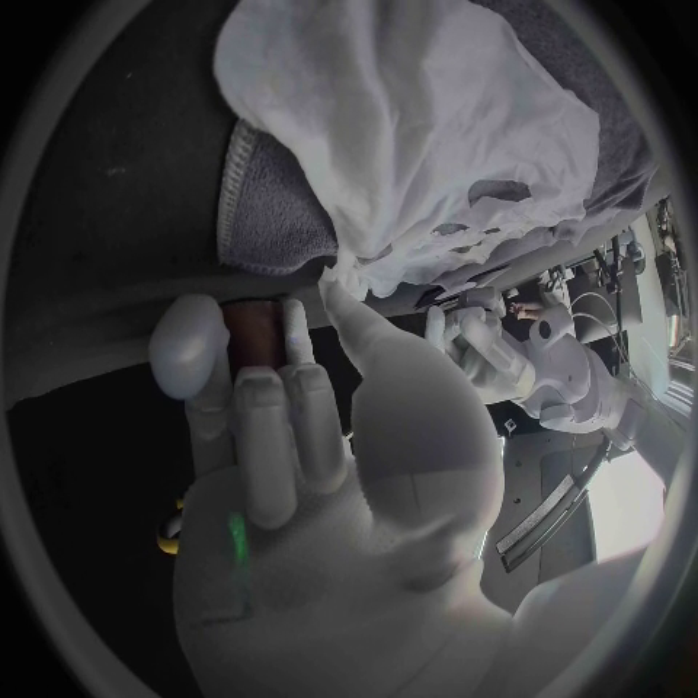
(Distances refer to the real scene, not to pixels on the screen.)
Between point (282,191) and point (304,275), what's the distance? -> 3 in
I need the actual distance from point (332,128) to point (458,252), not the on-screen one. -> 6 in
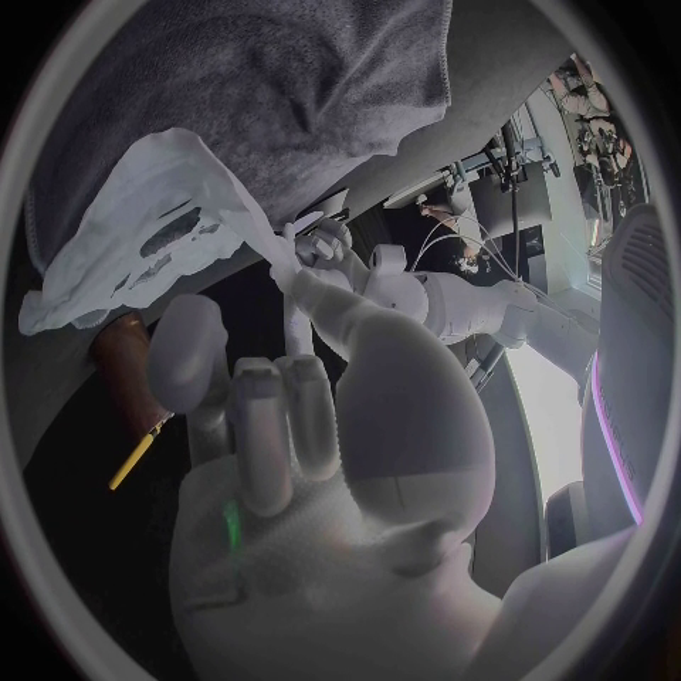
Between point (256,155) and point (412,165), what's the distance? -> 14 in
I need the actual distance from point (328,142) to point (187,209), not the on-screen one. -> 5 in
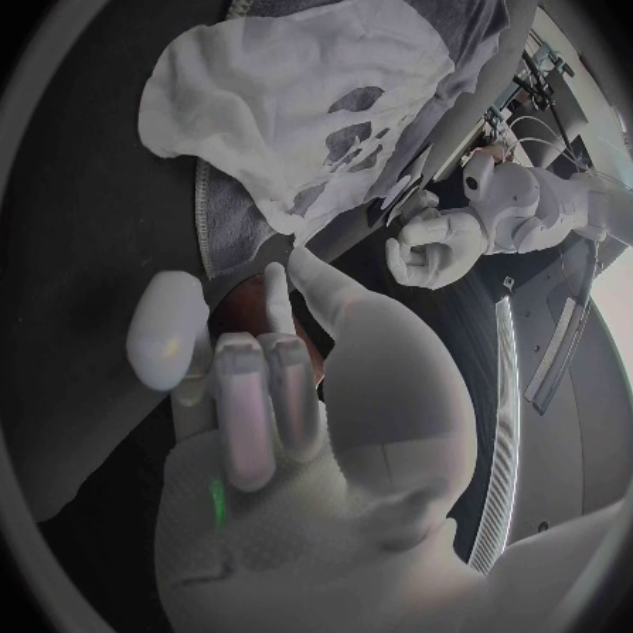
Between point (364,214) and point (289,118), what's the distance? -> 12 in
I need the actual distance from point (333,108) to point (326,203), not the on-screen one. -> 4 in
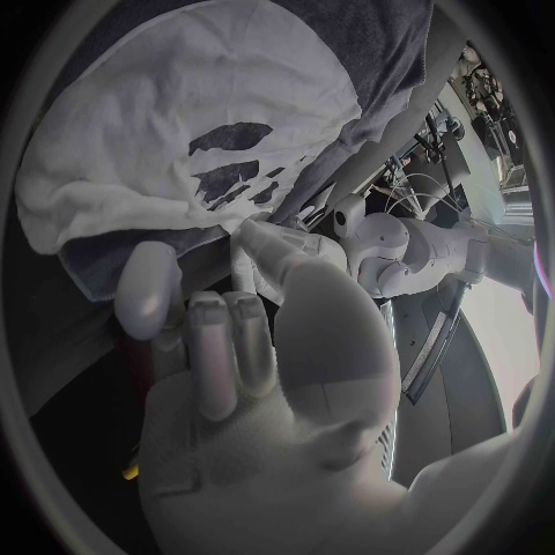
Between point (402,352) and point (334,185), what's the distance? -> 85 in
I need the actual distance from point (317,127) to point (267,110), not the on-screen one. -> 2 in
